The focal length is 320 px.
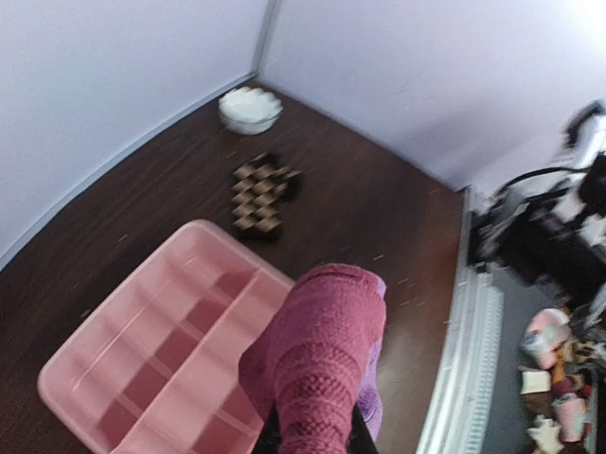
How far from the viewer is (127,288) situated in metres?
0.345

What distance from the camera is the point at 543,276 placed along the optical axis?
23.6cm

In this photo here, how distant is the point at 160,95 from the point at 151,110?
3.7 centimetres

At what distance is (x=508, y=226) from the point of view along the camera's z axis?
0.848 feet

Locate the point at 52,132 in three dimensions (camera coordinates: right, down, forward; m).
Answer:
(-0.401, -0.161, 0.365)

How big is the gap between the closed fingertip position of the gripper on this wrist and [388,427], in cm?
41.1

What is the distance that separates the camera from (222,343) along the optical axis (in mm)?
413

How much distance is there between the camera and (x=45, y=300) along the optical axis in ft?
1.154

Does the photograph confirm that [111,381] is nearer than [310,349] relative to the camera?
No

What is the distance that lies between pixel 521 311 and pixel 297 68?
893mm

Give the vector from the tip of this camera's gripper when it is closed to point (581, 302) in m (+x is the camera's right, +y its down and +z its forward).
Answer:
(0.239, 0.005, 0.116)

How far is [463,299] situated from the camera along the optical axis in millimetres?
598

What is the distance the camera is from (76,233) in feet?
1.395

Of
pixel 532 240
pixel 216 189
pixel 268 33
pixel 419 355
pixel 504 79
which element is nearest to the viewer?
pixel 532 240

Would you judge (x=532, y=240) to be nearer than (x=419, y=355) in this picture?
Yes

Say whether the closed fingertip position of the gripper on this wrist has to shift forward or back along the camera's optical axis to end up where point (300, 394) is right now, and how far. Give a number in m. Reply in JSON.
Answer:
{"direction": "back", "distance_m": 0.027}

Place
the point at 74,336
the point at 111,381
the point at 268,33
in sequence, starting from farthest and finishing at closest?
1. the point at 268,33
2. the point at 111,381
3. the point at 74,336

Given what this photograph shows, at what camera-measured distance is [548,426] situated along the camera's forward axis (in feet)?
1.466

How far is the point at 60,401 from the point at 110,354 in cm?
10.5

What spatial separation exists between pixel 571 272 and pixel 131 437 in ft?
1.549

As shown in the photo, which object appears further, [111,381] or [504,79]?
[504,79]

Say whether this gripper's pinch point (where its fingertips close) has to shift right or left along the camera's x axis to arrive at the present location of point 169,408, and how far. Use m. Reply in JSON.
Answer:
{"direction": "left", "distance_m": 0.181}

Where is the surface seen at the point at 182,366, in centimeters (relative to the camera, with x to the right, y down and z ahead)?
(-16.4, 16.4, 36.0)

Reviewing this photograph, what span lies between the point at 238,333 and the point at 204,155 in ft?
1.194

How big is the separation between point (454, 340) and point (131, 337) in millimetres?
541

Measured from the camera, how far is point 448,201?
30.35 inches

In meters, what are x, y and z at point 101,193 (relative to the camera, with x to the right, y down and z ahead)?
(-0.372, -0.077, 0.480)
